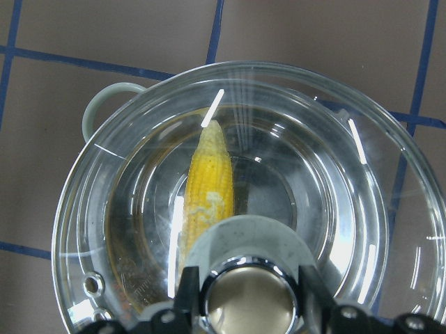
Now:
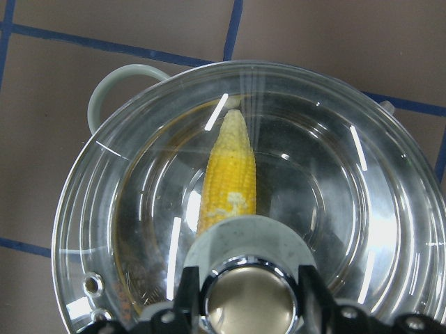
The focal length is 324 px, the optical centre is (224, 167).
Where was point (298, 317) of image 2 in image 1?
moved
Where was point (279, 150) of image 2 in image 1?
[252, 154]
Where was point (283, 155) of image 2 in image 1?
[255, 158]
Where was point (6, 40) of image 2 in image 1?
[9, 63]
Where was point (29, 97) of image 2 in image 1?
[30, 113]
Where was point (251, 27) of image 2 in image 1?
[229, 47]
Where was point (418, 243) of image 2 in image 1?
[369, 230]
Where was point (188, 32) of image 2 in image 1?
[172, 52]
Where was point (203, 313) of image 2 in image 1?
moved
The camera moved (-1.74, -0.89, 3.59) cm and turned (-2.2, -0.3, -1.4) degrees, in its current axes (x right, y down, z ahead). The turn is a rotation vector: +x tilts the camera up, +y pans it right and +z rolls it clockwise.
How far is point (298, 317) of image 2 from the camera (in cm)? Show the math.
Match in image 1: it moved, so can't triangulate
Depth by eye: about 14.7 cm
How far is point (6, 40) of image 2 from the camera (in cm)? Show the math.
Match in image 1: (9, 63)
Lens distortion: small
Corrected for the turn = (9, 63) rotated by (2.2, 0.3, 1.4) degrees = (11, 44)
Parallax in x = 11 - 6 = 5 px, too small to triangulate
Depth by eye: about 35.4 cm
